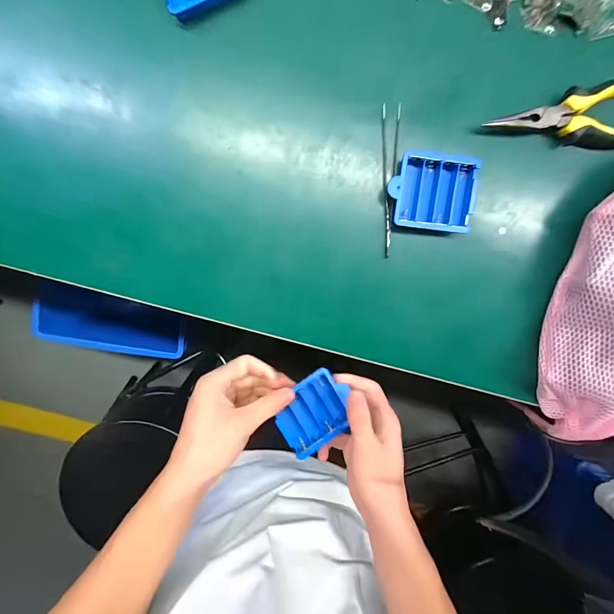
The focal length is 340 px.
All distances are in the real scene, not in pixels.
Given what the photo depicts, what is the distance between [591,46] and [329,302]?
0.315 metres

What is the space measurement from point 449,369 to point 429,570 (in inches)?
6.78

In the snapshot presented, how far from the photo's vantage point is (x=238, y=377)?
0.331 metres

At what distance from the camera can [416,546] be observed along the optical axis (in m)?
0.290

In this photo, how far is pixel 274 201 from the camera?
0.325 metres

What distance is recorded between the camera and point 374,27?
0.291 m

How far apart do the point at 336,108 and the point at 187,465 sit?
1.107 ft

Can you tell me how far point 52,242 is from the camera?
0.341 m

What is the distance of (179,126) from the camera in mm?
316

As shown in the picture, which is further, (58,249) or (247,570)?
(58,249)

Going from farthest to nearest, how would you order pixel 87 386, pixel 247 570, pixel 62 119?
pixel 87 386, pixel 62 119, pixel 247 570

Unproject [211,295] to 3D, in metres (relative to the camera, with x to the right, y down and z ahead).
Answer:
(-0.094, -0.011, 0.336)

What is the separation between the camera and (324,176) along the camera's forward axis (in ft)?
1.054

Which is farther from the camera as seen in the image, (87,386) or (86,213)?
(87,386)

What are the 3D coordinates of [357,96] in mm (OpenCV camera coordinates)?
(45, -191, 312)

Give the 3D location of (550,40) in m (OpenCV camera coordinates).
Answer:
(0.209, -0.228, 0.295)

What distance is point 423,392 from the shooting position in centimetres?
117.7

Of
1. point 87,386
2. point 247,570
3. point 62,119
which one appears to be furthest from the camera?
point 87,386

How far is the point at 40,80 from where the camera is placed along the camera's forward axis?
0.308 m

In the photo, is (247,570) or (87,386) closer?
(247,570)

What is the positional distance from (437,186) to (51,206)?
36.7cm

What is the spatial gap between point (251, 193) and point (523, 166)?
0.253 m

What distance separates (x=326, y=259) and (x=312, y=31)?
0.198 m
